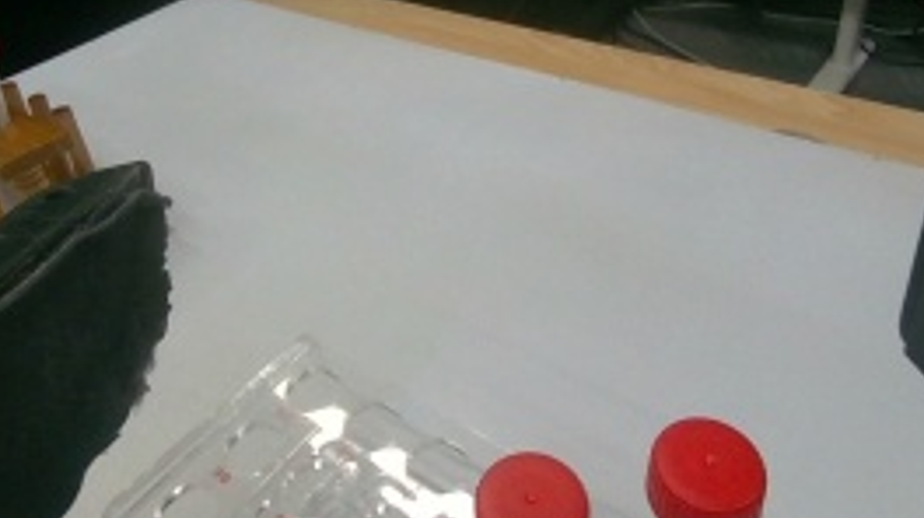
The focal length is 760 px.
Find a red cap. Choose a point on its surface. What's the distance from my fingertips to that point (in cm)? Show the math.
Where the fingertips would meet: at (514, 194), depth ≈ 11.2 cm
Red cap: at (705, 474), depth ≈ 13.8 cm
Forward = object depth - fingertip depth = 13.8 - 11.2 = 2.6 cm
Right of the fingertips ≈ 3.7 cm
Down from the fingertips ≈ 5.3 cm
Total distance = sqrt(forward^2 + right^2 + down^2) = sqrt(2.6^2 + 3.7^2 + 5.3^2) = 7.0 cm
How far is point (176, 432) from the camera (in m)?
0.31
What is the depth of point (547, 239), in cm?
39.0
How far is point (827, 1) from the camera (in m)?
2.02
